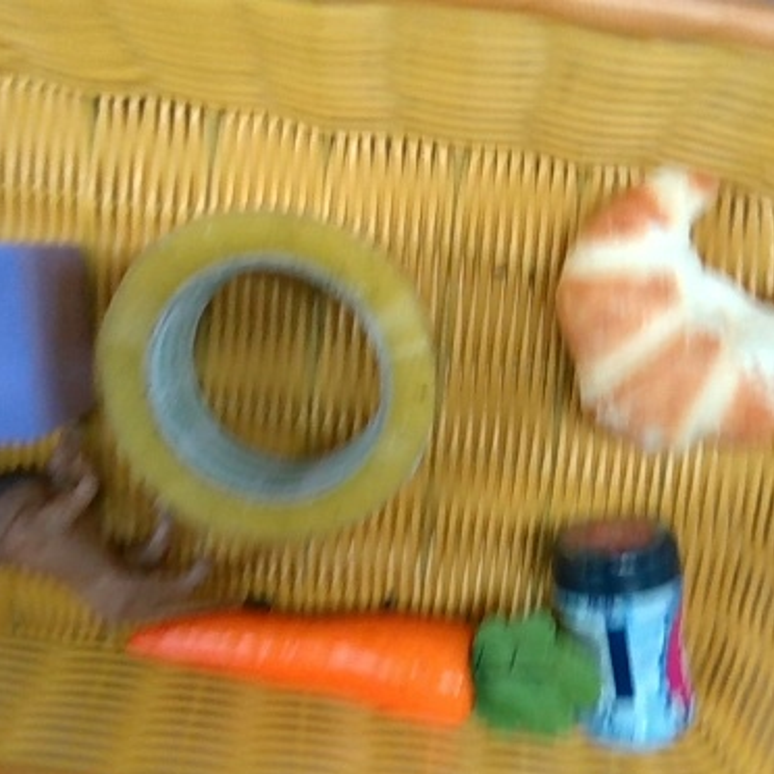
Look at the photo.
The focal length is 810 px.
- Hey, how wide's the tape, in cm?
- Something like 11.2cm.
- From the camera, how far is the croissant, in cm?
- Estimated at 26.0cm.
- Please tell me the depth of the brown basket as seen from the camera. [cm]
- Around 27.8cm.
